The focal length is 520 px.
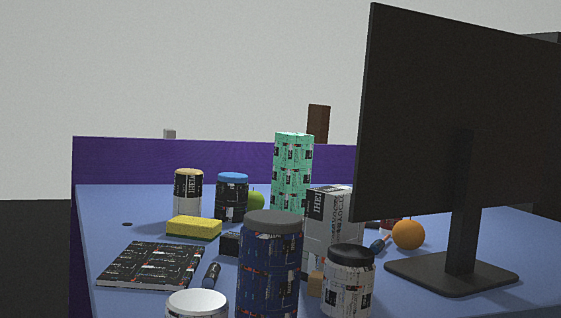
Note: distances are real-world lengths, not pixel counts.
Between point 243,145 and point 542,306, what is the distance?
1052 millimetres

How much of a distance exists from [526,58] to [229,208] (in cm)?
71.0

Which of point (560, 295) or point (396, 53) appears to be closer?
point (396, 53)

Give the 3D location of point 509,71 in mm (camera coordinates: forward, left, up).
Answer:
(986, -437, 168)

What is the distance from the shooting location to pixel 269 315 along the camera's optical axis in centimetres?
68.2

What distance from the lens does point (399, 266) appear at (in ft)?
3.206

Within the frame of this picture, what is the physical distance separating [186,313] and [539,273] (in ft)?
2.436

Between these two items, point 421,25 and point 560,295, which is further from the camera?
point 560,295

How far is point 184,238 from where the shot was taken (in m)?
1.079

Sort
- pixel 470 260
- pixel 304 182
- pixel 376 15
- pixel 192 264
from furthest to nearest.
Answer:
pixel 304 182, pixel 470 260, pixel 192 264, pixel 376 15

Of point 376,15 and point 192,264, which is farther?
point 192,264

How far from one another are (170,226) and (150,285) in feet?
0.935

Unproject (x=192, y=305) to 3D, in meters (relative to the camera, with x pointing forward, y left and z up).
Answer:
(0.679, 0.115, -0.192)

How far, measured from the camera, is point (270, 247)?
0.669 meters

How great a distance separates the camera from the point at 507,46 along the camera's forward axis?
97.2 cm

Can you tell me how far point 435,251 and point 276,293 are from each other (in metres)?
0.568

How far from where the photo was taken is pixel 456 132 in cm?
92.5

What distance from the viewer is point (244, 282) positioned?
690mm

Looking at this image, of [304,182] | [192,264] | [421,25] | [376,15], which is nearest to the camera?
[376,15]

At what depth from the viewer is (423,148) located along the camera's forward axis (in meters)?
0.879

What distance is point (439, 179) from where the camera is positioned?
3.010 ft

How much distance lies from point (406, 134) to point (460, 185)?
0.170 meters

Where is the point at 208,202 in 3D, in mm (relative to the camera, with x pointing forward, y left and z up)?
(1425, 198, -120)
